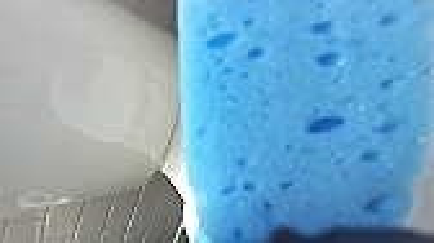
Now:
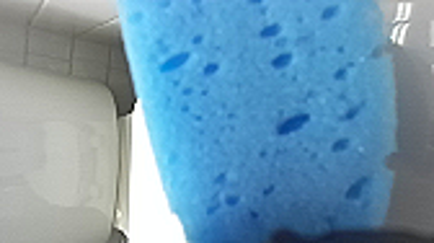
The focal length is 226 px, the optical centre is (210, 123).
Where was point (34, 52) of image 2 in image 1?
out of view
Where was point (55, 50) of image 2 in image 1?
out of view
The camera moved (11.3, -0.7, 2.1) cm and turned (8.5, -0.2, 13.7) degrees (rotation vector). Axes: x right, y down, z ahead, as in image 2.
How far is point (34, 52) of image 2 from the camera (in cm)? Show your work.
Same point in image 1: out of view, so can't triangulate
Depth ~ 47.4 cm
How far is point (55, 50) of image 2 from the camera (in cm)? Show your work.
Same point in image 1: out of view, so can't triangulate
Depth ~ 49.2 cm
